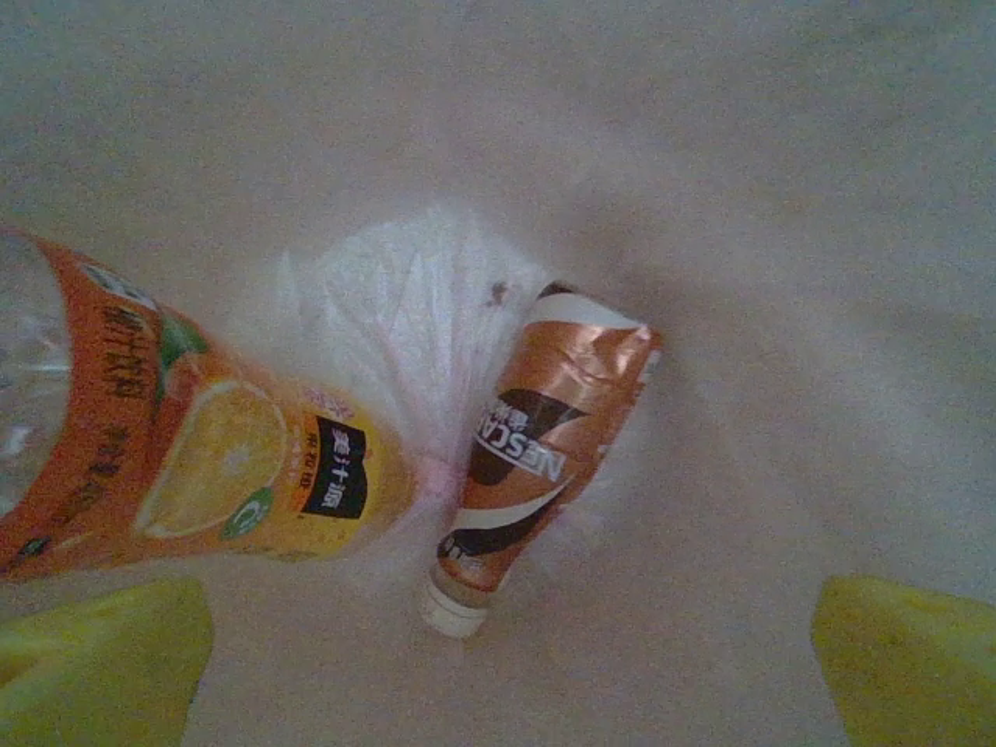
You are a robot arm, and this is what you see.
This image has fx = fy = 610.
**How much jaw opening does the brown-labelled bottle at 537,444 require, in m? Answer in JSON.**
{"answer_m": 0.050}

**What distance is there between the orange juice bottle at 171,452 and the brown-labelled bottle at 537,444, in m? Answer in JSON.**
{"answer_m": 0.152}

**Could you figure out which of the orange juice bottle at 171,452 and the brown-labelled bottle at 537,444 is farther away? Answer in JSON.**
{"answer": "brown-labelled bottle"}

